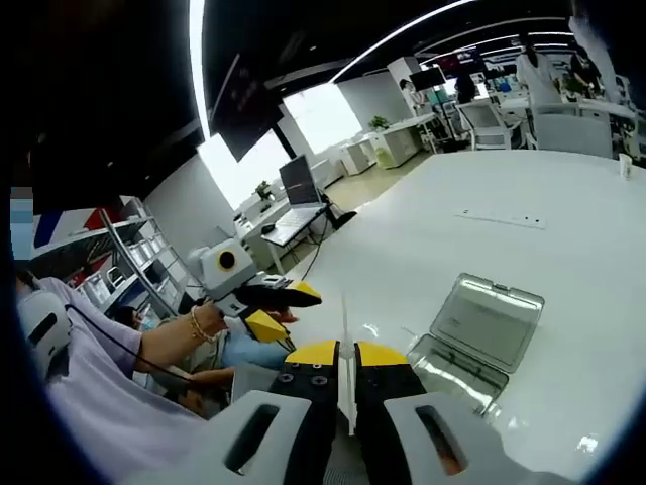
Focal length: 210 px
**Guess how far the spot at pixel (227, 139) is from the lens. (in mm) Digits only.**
943

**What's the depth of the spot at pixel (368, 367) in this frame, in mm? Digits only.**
78

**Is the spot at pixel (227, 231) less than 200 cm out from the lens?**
No.

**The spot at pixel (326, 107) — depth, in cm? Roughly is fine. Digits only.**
439

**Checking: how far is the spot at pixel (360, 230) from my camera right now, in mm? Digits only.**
815

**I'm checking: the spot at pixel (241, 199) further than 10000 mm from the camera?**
No.

